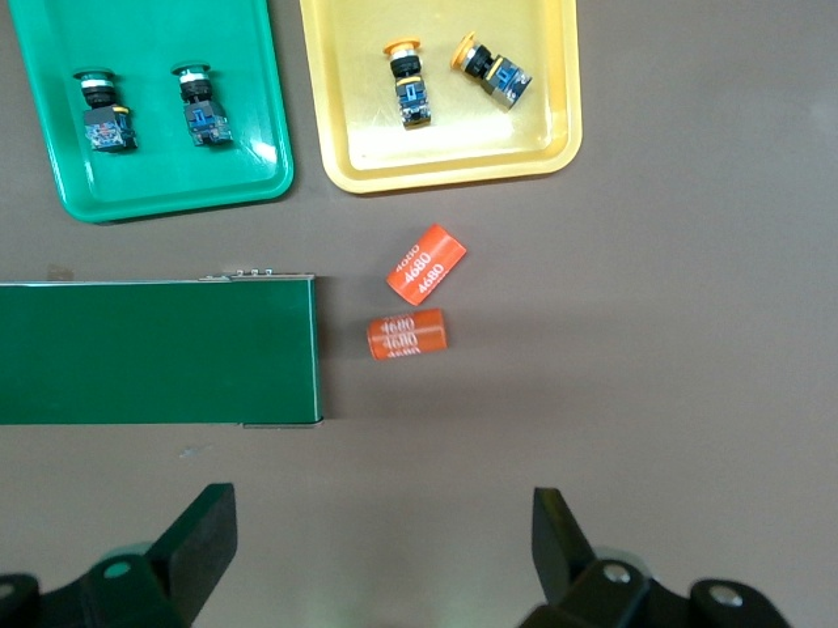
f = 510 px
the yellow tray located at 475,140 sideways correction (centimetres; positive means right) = 7
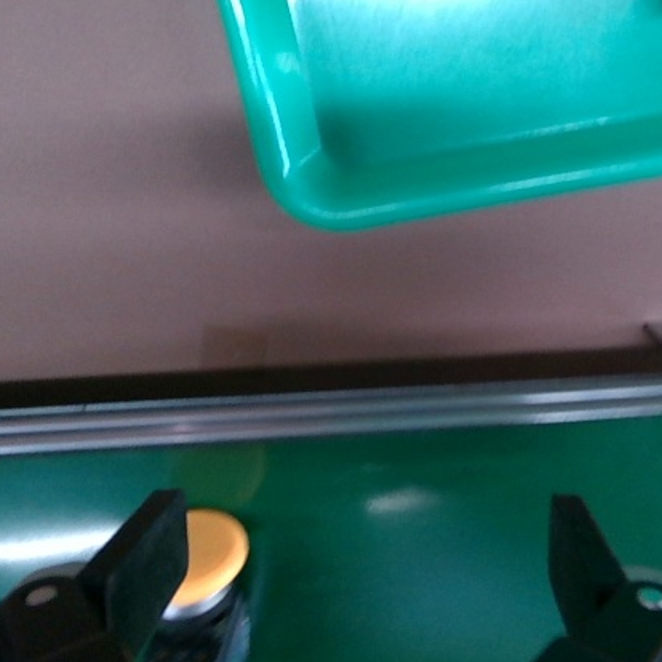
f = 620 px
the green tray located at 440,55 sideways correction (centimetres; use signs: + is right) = 2
